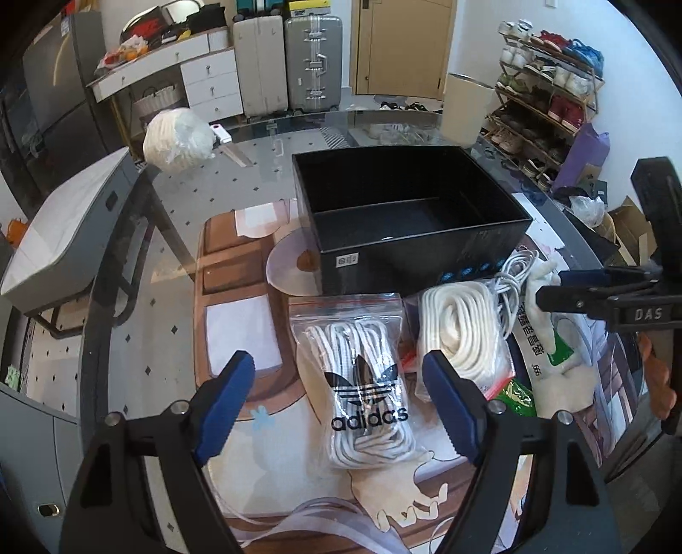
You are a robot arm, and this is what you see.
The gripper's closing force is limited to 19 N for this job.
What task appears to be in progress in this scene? Packing or sorting bagged white cords
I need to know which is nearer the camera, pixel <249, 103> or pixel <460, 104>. Pixel <460, 104> is nearer the lens.
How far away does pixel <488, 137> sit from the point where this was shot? Depth: 1.441m.
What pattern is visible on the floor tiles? Small dark diamonds on a light background
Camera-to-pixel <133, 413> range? Its depth is about 0.149m.
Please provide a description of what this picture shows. Robotic grippers are positioned over a table holding an open black box, bagged white cords and other small items, with suitcases, a door and a full shoe rack in the background.
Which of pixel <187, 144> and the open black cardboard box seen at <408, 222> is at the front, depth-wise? Closer: the open black cardboard box seen at <408, 222>
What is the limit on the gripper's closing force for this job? The gripper's closing force is limited to 19 N.
